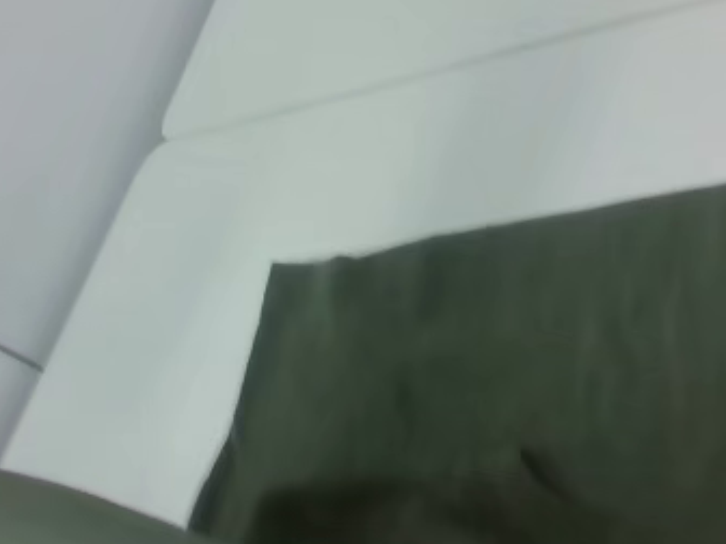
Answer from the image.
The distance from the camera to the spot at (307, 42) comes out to 34.8 in.
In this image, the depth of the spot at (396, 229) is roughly 27.0 in.
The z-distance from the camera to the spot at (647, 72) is 23.4 in.
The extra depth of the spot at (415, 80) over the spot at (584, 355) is 8.3 in.
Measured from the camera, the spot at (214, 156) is 36.1 in away.
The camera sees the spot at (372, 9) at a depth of 32.9 in.
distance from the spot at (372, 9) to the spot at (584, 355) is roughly 14.6 in
